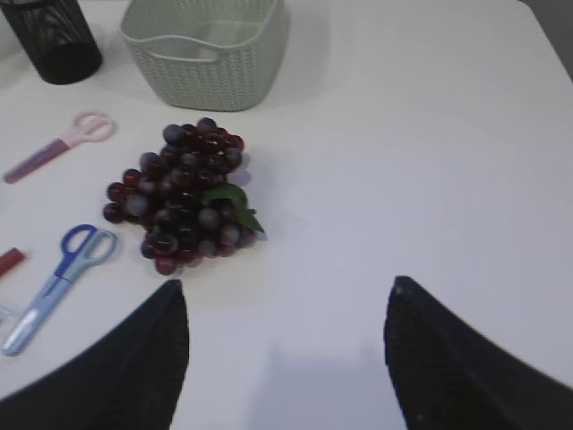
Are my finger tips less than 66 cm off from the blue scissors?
Yes
